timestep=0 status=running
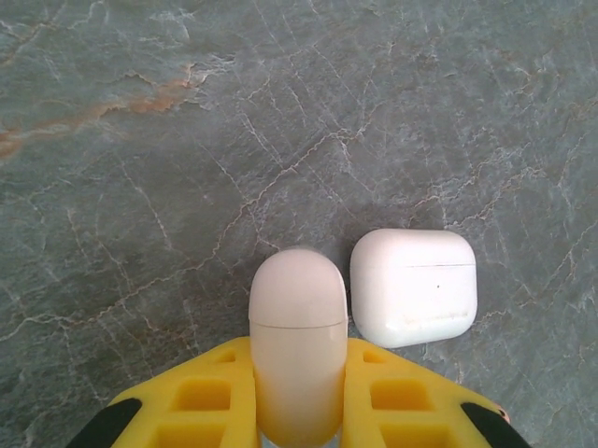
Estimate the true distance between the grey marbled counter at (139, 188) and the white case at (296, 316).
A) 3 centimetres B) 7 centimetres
B)
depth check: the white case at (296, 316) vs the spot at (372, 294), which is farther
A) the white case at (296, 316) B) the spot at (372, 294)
B)
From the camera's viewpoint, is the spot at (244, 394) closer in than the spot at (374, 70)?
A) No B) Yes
B)
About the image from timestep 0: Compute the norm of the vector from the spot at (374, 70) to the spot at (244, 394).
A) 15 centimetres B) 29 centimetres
A)
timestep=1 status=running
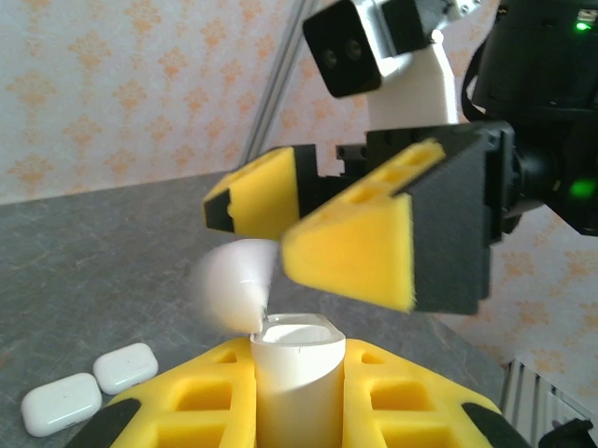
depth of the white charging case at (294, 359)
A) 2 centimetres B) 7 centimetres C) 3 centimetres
B)
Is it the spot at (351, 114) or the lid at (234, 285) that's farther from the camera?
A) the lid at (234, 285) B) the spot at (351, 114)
B)
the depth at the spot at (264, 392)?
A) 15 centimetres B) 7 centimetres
B)
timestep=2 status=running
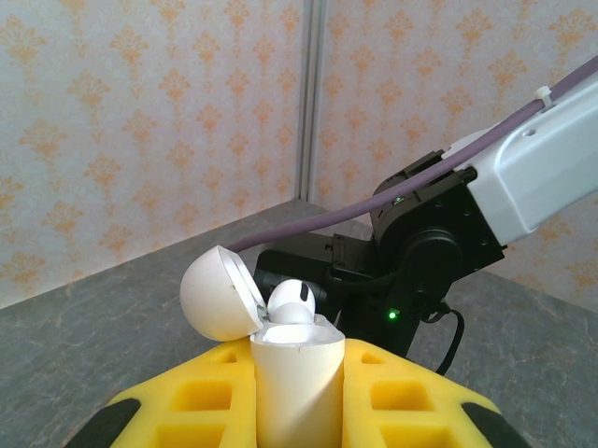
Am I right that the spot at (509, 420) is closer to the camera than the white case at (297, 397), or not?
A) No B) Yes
A)
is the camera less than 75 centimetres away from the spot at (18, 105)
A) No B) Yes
B)
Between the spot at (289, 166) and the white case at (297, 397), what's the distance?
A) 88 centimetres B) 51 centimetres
A)
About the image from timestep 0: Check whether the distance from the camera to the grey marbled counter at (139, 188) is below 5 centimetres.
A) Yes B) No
B)
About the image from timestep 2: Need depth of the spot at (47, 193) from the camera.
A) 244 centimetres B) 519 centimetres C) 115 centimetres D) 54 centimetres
D)
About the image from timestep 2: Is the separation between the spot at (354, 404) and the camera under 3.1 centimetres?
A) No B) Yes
A)
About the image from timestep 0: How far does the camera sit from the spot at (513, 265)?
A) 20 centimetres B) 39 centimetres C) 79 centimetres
A)
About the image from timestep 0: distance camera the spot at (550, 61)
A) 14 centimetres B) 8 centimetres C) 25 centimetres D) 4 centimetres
C)
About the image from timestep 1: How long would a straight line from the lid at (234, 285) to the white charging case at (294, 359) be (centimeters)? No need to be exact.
2 centimetres
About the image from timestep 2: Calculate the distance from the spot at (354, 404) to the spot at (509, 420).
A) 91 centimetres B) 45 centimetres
B)
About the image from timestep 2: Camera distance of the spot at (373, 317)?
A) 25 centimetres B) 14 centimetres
A)
